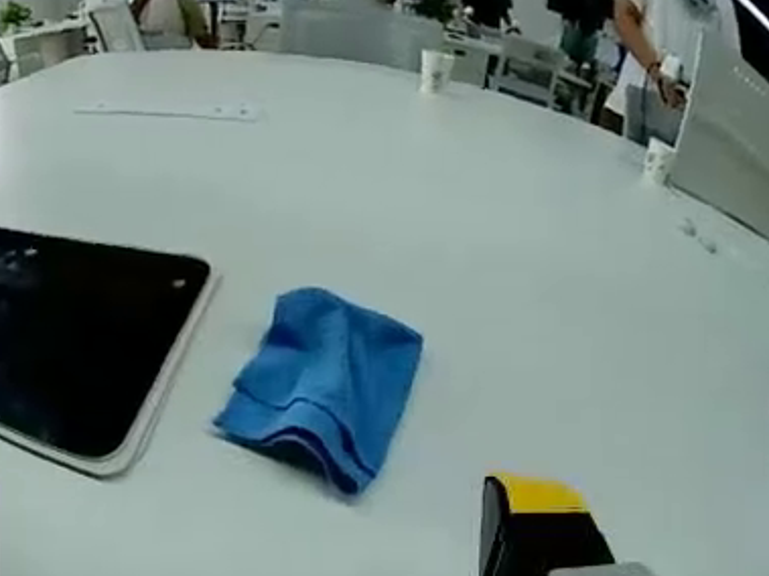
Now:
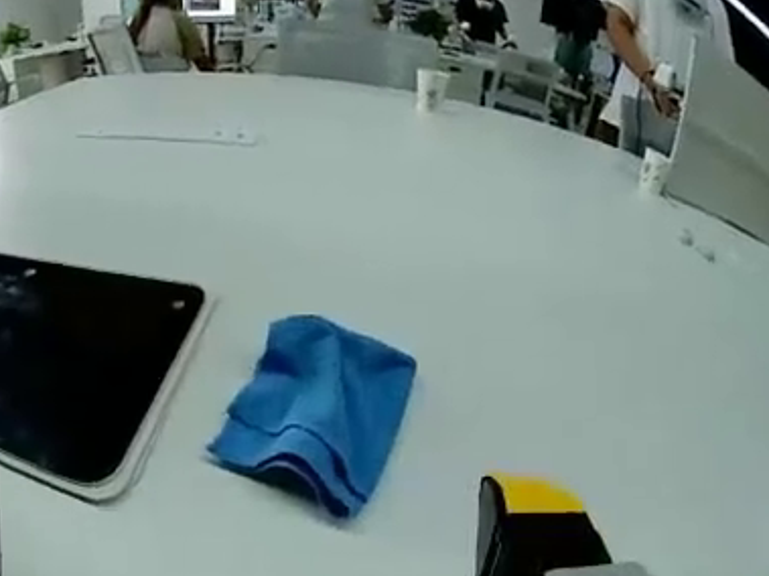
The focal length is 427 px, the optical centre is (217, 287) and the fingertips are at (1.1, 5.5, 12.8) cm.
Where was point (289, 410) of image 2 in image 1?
[296, 384]
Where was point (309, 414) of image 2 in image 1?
[317, 388]
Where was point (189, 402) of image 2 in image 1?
[194, 375]
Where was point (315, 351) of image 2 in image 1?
[322, 325]
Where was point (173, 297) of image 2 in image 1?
[175, 274]
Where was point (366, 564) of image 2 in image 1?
[371, 544]
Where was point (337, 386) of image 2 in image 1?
[345, 360]
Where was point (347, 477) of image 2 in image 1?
[355, 451]
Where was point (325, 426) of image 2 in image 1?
[334, 400]
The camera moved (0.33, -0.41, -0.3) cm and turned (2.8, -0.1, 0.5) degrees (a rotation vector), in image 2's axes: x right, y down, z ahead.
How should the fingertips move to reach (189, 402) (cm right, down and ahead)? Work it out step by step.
In image 1: (194, 375)
Lens distortion: small
Corrected for the turn = (194, 375) rotated by (-2.8, 0.1, -0.5) degrees = (195, 397)
Parallax in x = 195 - 189 = 6 px, too small to triangulate
Estimated depth ≈ 22.1 cm
Right of the camera ≈ -1.5 cm
Down from the camera ≈ 6.1 cm
From the fingertips = (right, down, depth) - fingertips = (-1.5, 6.1, 22.1) - (1.1, 5.5, 12.8) = (-2.6, 0.6, 9.3) cm
Between the fingers? no
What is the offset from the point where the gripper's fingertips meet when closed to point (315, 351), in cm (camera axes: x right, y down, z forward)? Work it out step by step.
In image 1: (322, 325)
Lens distortion: small
Corrected for the turn = (322, 325) rotated by (-2.8, 0.1, -0.5) degrees = (324, 345)
Parallax in x = 324 - 315 = 9 px, too small to triangulate
Estimated depth ≈ 22.3 cm
Right of the camera ≈ 5.3 cm
Down from the camera ≈ 3.4 cm
From the fingertips = (right, down, depth) - fingertips = (5.3, 3.4, 22.3) - (1.1, 5.5, 12.8) = (4.2, -2.1, 9.5) cm
Between the fingers? no
